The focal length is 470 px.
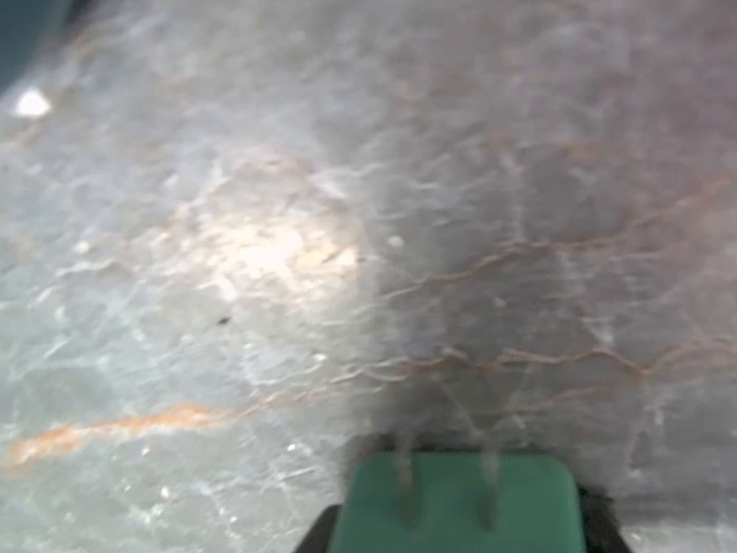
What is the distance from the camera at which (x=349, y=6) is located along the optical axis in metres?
0.060

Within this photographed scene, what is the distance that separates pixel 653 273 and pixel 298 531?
9.5 cm

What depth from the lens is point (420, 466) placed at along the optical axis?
0.089m

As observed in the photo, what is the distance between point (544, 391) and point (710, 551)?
5.6 centimetres

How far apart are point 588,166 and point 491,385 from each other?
3.9 centimetres

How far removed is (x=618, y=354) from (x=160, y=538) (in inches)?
4.58

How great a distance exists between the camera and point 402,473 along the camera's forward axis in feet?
0.292

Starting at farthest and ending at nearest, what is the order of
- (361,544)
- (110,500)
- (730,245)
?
(110,500) > (361,544) > (730,245)

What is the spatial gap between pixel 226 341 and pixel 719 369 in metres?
0.086

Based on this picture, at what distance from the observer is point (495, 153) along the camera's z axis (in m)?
0.063

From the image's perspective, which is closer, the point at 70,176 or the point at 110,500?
the point at 70,176

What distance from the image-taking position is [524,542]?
0.075 metres

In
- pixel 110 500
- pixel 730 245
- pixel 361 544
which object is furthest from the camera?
pixel 110 500

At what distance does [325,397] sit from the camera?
9.2 cm

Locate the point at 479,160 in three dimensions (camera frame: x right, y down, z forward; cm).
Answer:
(1.6, -1.5, 6.4)

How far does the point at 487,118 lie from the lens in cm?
6.2

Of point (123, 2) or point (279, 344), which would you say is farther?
point (279, 344)

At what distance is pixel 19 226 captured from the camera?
9.0 centimetres

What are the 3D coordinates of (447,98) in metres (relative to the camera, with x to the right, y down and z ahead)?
(0.011, -0.022, 0.062)

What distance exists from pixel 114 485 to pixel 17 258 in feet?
0.179

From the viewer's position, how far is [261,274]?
82 mm

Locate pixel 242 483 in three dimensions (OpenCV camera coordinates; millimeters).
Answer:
(-26, 43, 110)

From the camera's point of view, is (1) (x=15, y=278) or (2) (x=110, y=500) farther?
(2) (x=110, y=500)
